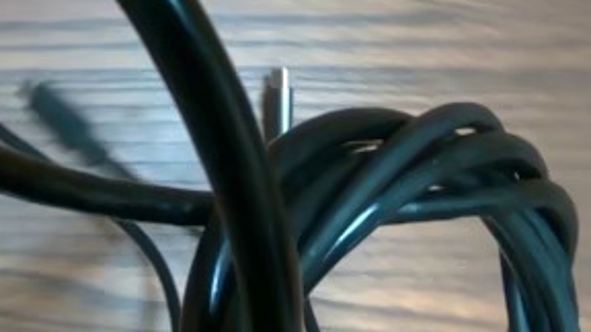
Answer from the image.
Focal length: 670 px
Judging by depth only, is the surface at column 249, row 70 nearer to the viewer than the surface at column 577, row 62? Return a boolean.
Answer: true
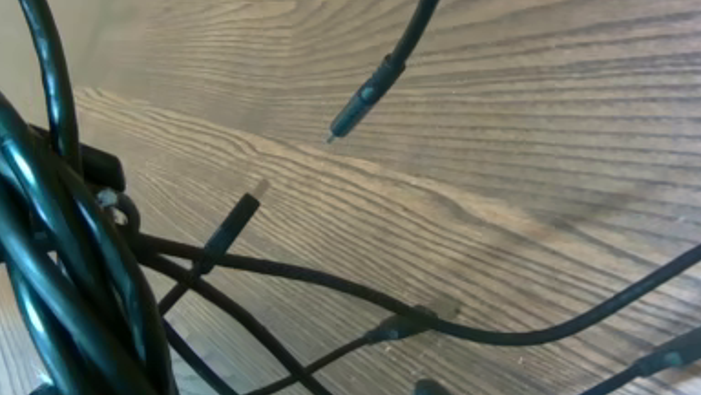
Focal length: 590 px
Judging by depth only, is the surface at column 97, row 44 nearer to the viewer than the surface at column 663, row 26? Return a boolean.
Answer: false
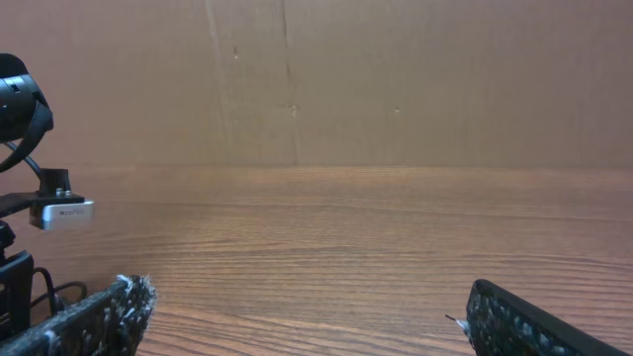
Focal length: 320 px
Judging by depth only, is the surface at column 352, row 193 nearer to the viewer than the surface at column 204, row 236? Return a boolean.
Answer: false
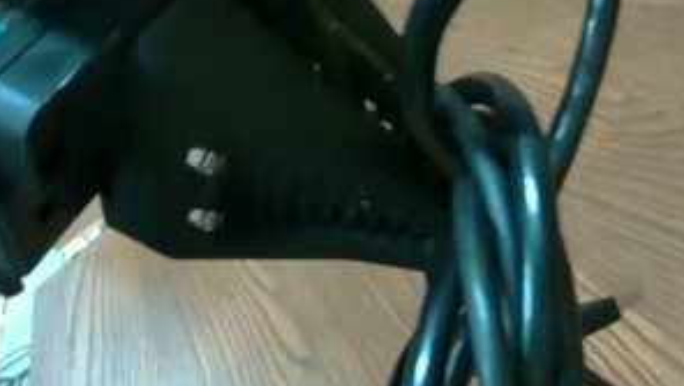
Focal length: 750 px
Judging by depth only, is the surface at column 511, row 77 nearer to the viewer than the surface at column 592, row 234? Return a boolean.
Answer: false
